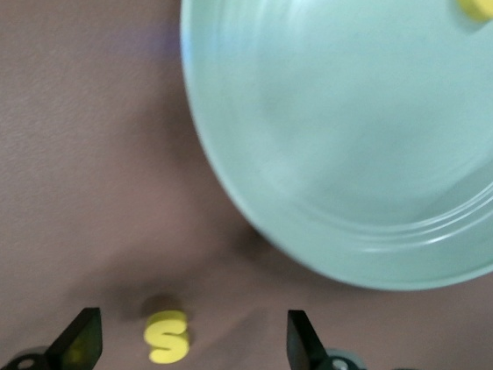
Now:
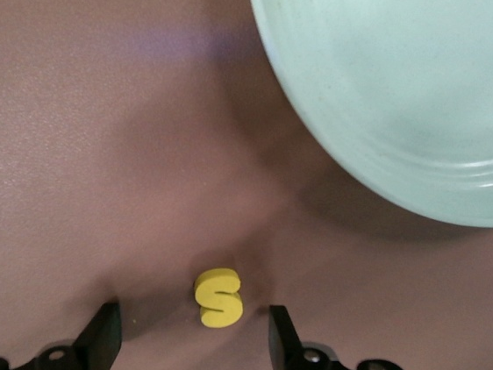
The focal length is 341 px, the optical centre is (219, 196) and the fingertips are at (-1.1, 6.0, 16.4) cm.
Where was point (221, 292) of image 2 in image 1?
[169, 333]
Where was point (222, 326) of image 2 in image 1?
[168, 362]
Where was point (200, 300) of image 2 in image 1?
[149, 339]
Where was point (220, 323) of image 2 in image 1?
[166, 360]
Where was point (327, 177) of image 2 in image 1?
[253, 237]
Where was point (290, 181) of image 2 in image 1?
[223, 228]
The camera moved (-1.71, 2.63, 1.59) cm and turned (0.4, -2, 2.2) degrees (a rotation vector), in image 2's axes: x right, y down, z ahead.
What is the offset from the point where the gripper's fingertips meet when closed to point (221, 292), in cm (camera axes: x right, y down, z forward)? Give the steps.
In image 1: (169, 333)
Lens distortion: small
Corrected for the turn = (169, 333) rotated by (-0.4, 2, -2.2) degrees = (186, 337)
Parallax in y = 337 - 292 = 45 px
Pixels from centre = 337 - 196 = 141 px
Depth = (focal length * move down - pixels from centre * move ahead) / parallax = (341 * 2.63 - 141 * 1.59) / 45 = (896.83 - 224.19) / 45 = 672.64 / 45 = 14.9 cm
Right of the camera = (x - centre x) * depth / focal length = (221 - 219) * 14.9 / 341 = 0.1 cm
Down from the camera = (y - centre y) * depth / focal length = (292 - 196) * 14.9 / 341 = 4.2 cm
From the fingertips = (right, down, depth) - fingertips = (0.1, 4.2, 14.9) - (-1.1, 6.0, 16.4) = (1.2, -1.8, -1.5) cm
Between the fingers? no
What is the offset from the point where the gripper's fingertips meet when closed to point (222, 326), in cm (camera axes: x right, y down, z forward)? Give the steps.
In image 1: (168, 362)
Lens distortion: small
Corrected for the turn = (168, 362) rotated by (-0.4, 2, -2.2) degrees = (186, 366)
Parallax in y = 366 - 326 = 40 px
Pixels from centre = 366 - 196 = 170 px
Depth = (focal length * move down - pixels from centre * move ahead) / parallax = (341 * 2.63 - 170 * 1.59) / 40 = (896.83 - 270.3) / 40 = 626.53 / 40 = 15.7 cm
Right of the camera = (x - centre x) * depth / focal length = (222 - 219) * 15.7 / 341 = 0.1 cm
Down from the camera = (y - centre y) * depth / focal length = (326 - 196) * 15.7 / 341 = 6.0 cm
From the fingertips = (right, down, depth) - fingertips = (0.1, 6.0, 15.7) - (-1.1, 6.0, 16.4) = (1.2, 0.0, -0.7) cm
Between the fingers? yes
